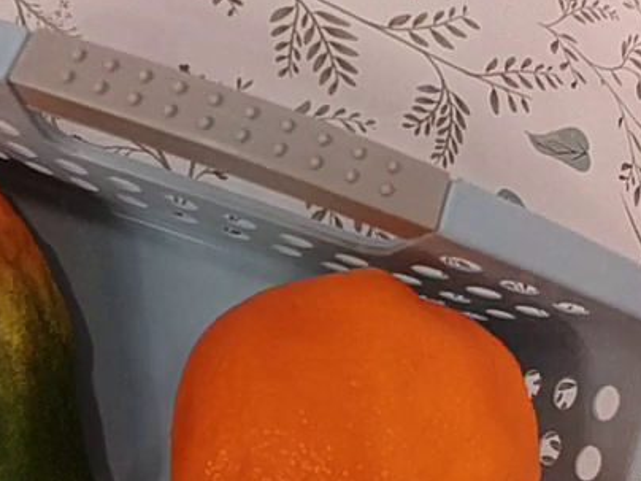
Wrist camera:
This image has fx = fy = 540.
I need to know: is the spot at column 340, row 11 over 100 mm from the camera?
yes
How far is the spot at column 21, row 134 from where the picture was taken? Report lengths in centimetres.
roughly 10.8 cm
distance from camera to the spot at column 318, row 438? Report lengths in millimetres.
roughly 72 mm
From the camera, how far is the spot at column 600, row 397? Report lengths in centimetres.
roughly 11.1 cm
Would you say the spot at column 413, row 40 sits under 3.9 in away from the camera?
no
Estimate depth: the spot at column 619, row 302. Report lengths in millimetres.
roughly 98 mm
